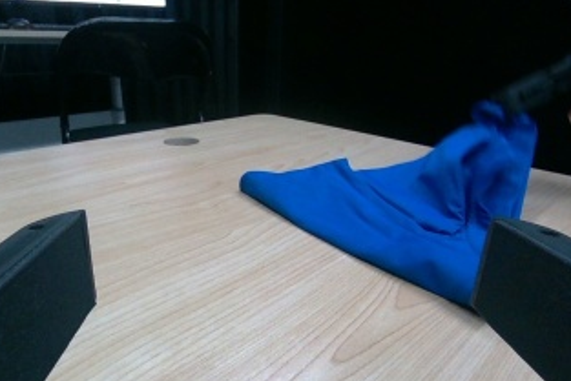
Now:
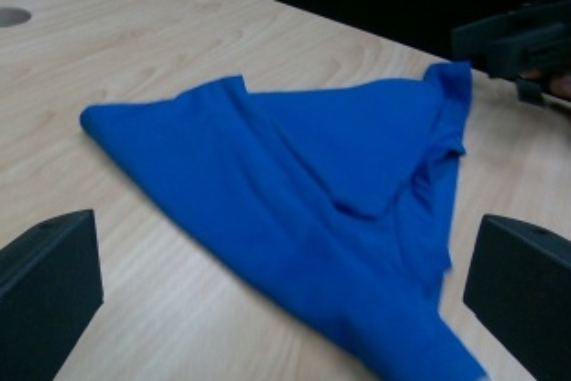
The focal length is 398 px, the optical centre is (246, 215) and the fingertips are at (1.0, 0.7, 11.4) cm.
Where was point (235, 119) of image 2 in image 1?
[343, 181]
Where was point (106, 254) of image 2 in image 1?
[263, 240]
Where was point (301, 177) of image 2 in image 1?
[393, 211]
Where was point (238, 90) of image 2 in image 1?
[344, 166]
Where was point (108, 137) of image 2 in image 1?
[261, 187]
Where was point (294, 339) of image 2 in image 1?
[394, 284]
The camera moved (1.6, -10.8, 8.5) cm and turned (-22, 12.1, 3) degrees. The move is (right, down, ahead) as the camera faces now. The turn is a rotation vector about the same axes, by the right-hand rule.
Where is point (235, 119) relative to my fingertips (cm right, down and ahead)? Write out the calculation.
Same point in image 1: (343, 181)
Lens distortion: small
Without the rotation = (343, 181) rotated by (22, -12.1, -3) degrees = (256, 13)
Shift in y = 13 - 119 = -106 px
Pixels from centre = 13 - 215 = -202 px
Depth = (focal length · move down - pixels from centre · move ahead) / shift = (398 · (-10.8) - (-202) · 8.5) / (-106) = (-4298.4 - (-1717)) / (-106) = -2581.4 / (-106) = 24.4 cm
Right of the camera = (x - centre x) · depth / focal length = (235 - 246) · 24.4 / 398 = -0.7 cm
Down from the camera = (y - centre y) · depth / focal length = (119 - 215) · 24.4 / 398 = -5.9 cm
From the fingertips = (right, down, depth) - fingertips = (-0.7, -5.9, 24.4) - (1.0, 0.7, 11.4) = (-1.7, -6.6, 13.0) cm
Is that point where the fingertips would close? no
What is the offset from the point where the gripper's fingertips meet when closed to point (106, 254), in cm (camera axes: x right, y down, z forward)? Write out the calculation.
Same point in image 1: (263, 240)
Lens distortion: small
Without the rotation = (263, 240) rotated by (22, -12.1, -3) degrees = (173, 83)
Shift in y = 83 - 254 = -171 px
Pixels from centre = 83 - 215 = -132 px
Depth = (focal length · move down - pixels from centre · move ahead) / shift = (398 · (-10.8) - (-132) · 8.5) / (-171) = (-4298.4 - (-1122)) / (-171) = -3176.4 / (-171) = 18.6 cm
Right of the camera = (x - centre x) · depth / focal length = (106 - 246) · 18.6 / 398 = -6.5 cm
Down from the camera = (y - centre y) · depth / focal length = (254 - 215) · 18.6 / 398 = 1.8 cm
From the fingertips = (right, down, depth) - fingertips = (-6.5, 1.8, 18.6) - (1.0, 0.7, 11.4) = (-7.5, 1.1, 7.2) cm
Is that point where the fingertips would close? no
